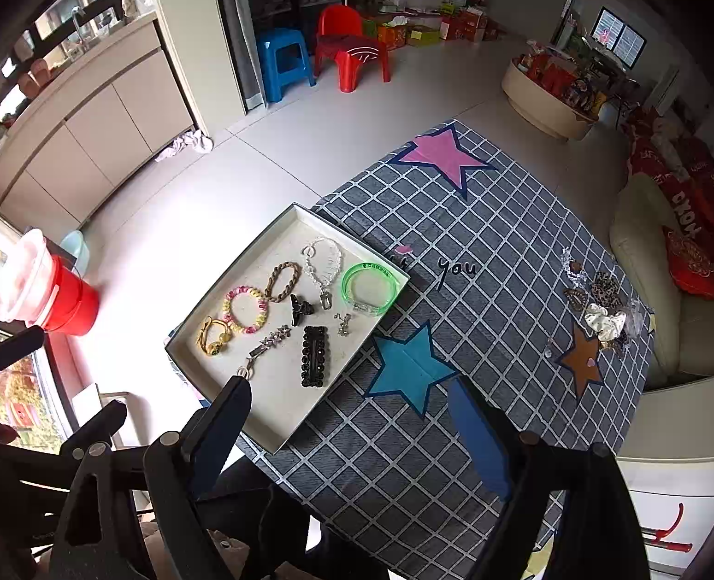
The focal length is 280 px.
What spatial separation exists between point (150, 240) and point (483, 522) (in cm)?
147.2

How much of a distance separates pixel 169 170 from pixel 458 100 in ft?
6.013

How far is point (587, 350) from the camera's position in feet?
1.258

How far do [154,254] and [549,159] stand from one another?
2.280m

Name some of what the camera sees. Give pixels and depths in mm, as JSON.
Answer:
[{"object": "tray", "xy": [282, 221], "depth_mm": 412}]

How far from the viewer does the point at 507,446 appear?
0.226 feet

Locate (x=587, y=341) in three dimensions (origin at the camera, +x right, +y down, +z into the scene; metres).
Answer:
(0.429, 0.088, 0.390)

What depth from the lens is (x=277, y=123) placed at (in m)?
1.316

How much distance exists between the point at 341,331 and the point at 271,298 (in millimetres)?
106

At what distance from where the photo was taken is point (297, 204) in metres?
0.408

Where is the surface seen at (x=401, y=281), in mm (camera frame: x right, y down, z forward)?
(61, -12, 388)

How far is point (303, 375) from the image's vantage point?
34.2cm

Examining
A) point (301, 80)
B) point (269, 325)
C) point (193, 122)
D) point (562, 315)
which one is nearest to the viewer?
point (269, 325)

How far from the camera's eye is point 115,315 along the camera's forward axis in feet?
2.962

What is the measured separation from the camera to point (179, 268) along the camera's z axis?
994mm

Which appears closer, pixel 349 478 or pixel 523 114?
pixel 349 478

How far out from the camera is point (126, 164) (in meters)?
1.032

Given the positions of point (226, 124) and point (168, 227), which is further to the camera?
point (226, 124)
